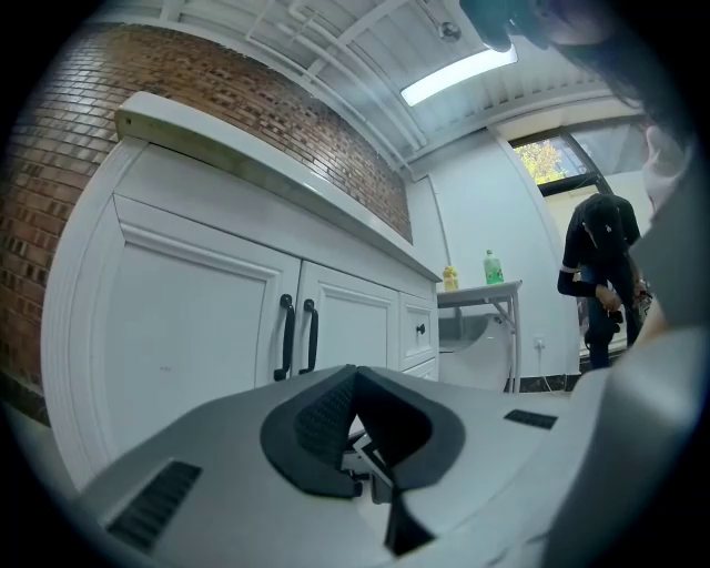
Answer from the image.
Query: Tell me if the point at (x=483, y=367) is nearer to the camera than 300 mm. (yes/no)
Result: No.
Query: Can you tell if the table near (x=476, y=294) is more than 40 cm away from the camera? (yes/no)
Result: Yes.
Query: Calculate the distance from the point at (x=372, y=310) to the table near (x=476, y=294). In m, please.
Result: Close to 0.836 m.
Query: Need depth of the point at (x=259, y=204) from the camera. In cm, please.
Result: Maybe 22.7 cm.
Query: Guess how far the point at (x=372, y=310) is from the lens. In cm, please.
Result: About 37.9 cm.
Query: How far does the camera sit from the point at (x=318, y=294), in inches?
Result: Somewhere near 11.1 in.
